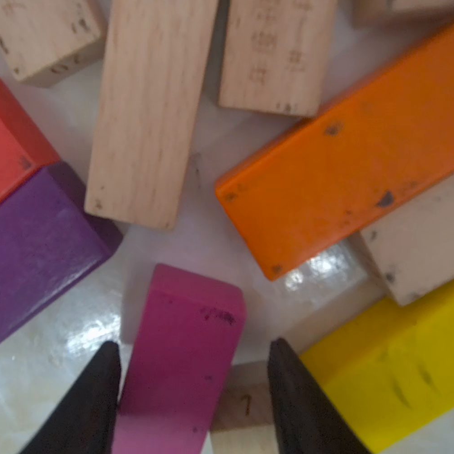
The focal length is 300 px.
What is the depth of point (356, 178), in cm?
7.7
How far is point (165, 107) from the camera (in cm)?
7.6
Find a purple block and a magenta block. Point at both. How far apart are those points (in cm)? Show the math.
Purple block: at (35, 245), depth: about 8.4 cm
Magenta block: at (189, 334), depth: about 8.3 cm
Difference in the image plane: about 4.8 cm
Depth difference = 8.4 - 8.3 = 0.1 cm
Straight-line distance = sqrt(difference in the image plane^2 + depth difference^2) = sqrt(4.8^2 + 0.1^2) = 4.8 cm
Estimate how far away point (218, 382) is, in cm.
8.5
